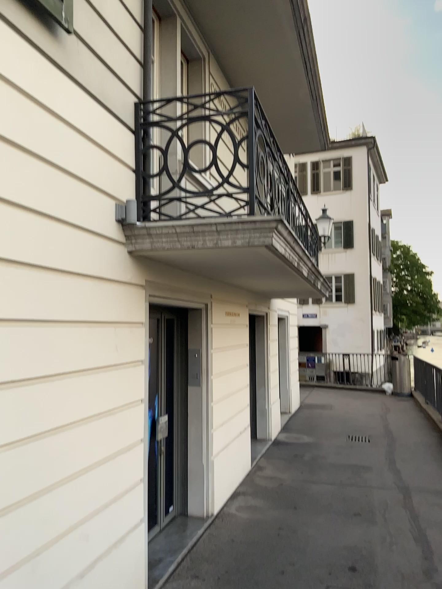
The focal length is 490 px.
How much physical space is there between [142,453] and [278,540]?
1.81 metres

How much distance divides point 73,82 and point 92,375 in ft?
5.48

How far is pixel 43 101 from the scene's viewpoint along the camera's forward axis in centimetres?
248

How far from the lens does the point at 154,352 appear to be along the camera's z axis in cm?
478

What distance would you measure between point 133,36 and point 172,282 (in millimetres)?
1902

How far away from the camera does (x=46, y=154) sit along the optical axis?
248 centimetres

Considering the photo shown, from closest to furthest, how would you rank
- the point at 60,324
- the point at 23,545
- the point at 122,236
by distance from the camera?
the point at 23,545, the point at 60,324, the point at 122,236

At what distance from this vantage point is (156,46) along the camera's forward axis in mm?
4605

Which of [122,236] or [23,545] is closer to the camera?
[23,545]

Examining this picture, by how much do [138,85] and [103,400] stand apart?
7.29 feet

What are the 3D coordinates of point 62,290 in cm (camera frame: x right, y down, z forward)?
(-85, -2, 260)

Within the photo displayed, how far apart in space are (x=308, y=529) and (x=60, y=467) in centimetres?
300

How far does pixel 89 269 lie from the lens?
287 cm

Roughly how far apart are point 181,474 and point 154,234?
2759mm

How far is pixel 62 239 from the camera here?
261 centimetres

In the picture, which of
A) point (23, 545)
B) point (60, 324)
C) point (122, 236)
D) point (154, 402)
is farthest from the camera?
point (154, 402)

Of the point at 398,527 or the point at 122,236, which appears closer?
the point at 122,236

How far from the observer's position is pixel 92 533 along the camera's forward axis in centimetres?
280

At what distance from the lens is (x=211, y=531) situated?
14.9 ft

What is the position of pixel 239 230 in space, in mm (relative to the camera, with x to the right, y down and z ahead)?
(111, -398, 3119)

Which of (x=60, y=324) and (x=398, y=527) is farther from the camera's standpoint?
(x=398, y=527)

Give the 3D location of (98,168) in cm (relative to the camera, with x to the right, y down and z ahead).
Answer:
(-76, -77, 302)

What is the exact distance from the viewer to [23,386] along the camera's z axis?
89.6 inches
